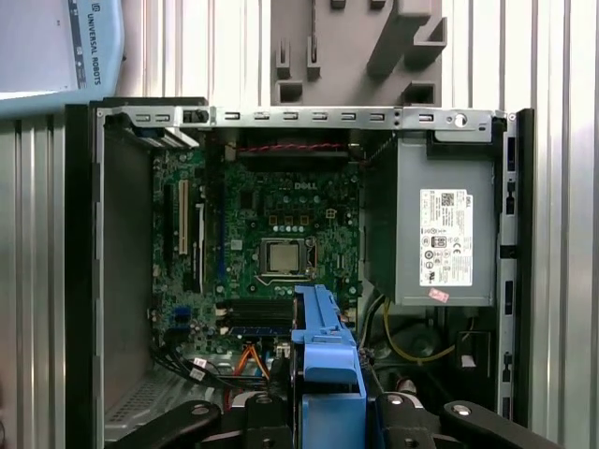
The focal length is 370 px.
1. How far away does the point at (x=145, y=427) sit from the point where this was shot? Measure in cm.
I'd estimate 9.4 cm.
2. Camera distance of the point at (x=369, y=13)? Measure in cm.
Depth: 43.8 cm.
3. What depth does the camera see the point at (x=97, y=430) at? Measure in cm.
Its depth is about 28.8 cm.
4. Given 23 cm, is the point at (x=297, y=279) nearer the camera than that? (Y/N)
N
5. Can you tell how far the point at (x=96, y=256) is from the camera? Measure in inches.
Its depth is about 11.3 in.
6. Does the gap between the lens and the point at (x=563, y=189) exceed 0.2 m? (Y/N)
Y
